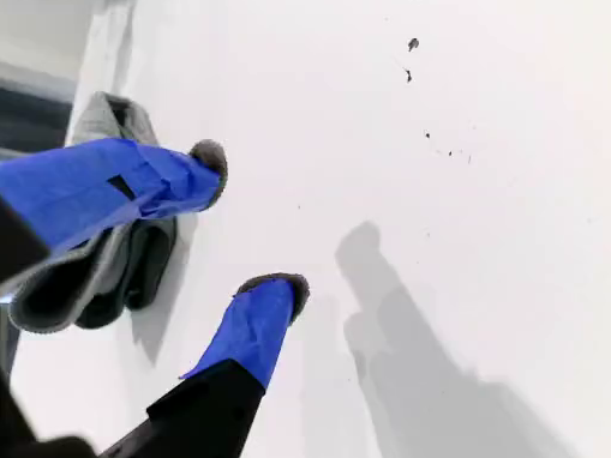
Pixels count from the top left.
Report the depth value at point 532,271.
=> 4.2in.
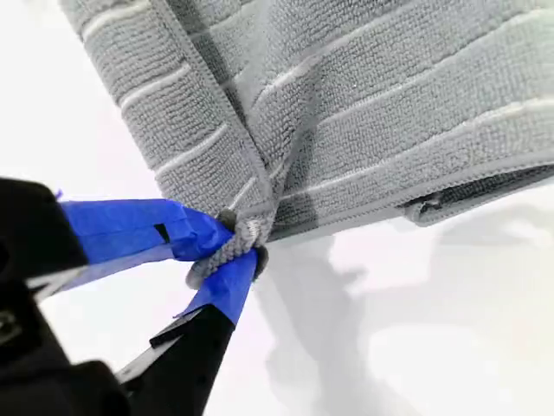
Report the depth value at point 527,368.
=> 6.0in.
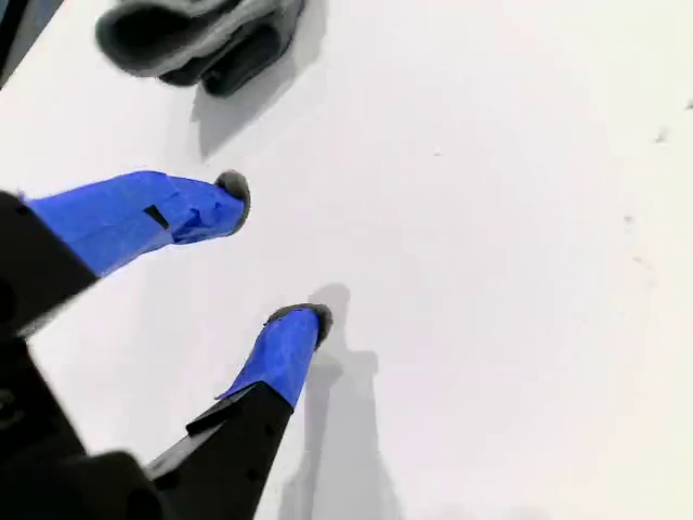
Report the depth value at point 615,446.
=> 4.3in.
